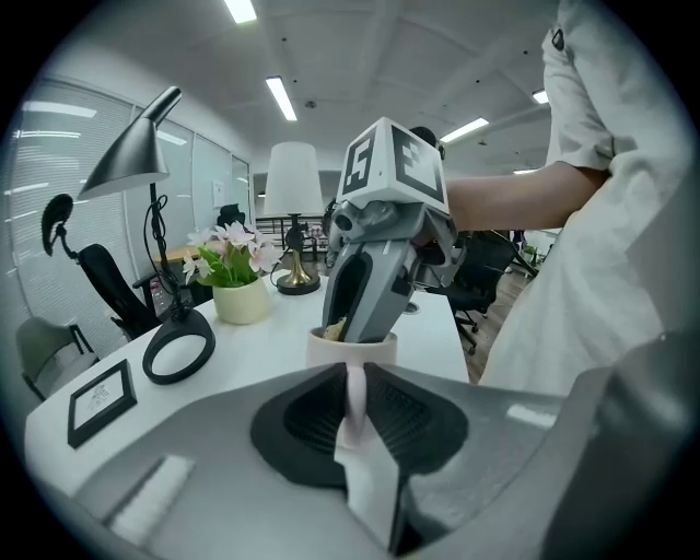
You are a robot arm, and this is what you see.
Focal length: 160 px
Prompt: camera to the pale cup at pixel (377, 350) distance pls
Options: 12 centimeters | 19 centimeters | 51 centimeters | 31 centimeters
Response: 12 centimeters

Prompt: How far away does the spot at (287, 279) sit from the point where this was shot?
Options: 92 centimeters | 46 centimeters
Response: 46 centimeters

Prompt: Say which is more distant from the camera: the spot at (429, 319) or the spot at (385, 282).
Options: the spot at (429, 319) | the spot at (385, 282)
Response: the spot at (429, 319)

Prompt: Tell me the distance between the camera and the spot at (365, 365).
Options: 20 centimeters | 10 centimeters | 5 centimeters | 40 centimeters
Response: 10 centimeters

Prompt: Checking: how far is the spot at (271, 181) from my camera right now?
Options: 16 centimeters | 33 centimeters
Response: 33 centimeters

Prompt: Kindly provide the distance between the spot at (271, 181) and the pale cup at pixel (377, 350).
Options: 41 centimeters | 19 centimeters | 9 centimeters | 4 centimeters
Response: 41 centimeters

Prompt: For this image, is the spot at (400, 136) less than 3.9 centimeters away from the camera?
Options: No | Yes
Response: No

